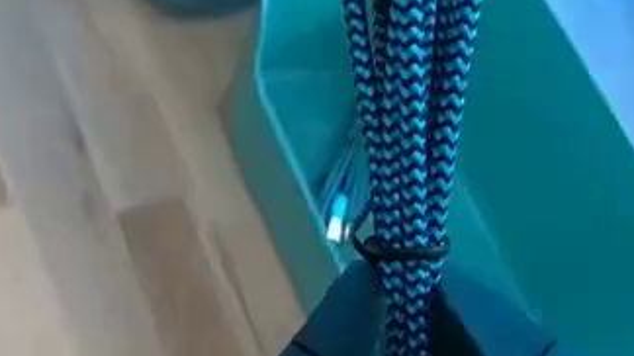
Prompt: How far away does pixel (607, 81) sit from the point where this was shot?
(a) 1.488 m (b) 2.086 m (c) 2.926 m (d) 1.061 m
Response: b

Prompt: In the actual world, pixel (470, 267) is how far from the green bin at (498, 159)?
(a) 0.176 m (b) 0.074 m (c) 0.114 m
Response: b

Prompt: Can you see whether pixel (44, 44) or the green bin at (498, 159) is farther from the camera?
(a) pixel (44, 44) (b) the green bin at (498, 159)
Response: b

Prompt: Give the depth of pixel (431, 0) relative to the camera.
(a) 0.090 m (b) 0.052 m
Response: a

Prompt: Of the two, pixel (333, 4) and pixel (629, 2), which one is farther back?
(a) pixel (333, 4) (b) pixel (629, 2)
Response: b

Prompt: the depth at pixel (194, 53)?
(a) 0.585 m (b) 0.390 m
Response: b

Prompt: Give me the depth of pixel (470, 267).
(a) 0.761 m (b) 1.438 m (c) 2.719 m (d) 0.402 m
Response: d

